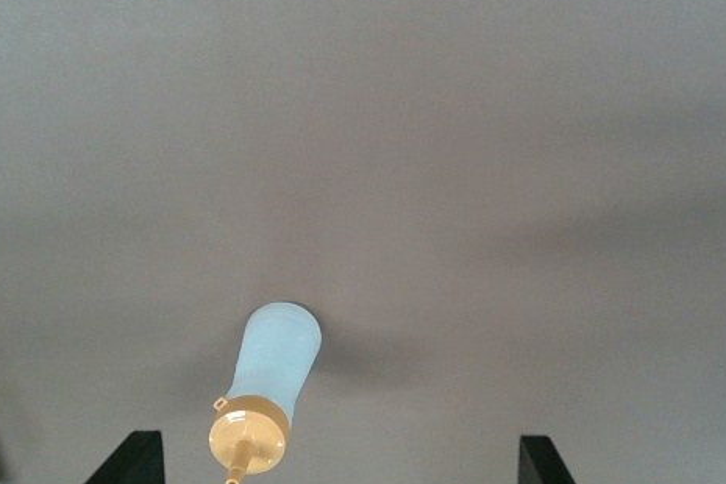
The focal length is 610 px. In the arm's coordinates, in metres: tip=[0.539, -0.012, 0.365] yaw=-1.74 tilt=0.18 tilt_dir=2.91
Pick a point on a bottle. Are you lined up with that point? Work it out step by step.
Bottle: at (266, 381)
Going straight down, the gripper lands at: (374, 174)
Gap right in the picture ~ -0.079 m
Gap up in the picture ~ -0.131 m
Picture right, in the arm's axes = (cos(yaw), sin(yaw)) = (cos(-1.74), sin(-1.74)) = (-0.168, -0.986)
Picture up, in the arm's axes = (-sin(yaw), cos(yaw)) = (0.986, -0.168)
Move = gap right * picture right + gap up * picture up = -0.079 * (-0.168, -0.986) + (-0.131) * (0.986, -0.168) = (-0.116, 0.100) m
Target = tip + move = (0.539, -0.012) + (-0.116, 0.100) = (0.423, 0.088) m
Distance to move = sqrt((-0.116)**2 + 0.100**2) = 0.153 m
Lined up (within 0.02 m)? 0.153 >= 0.02, so no
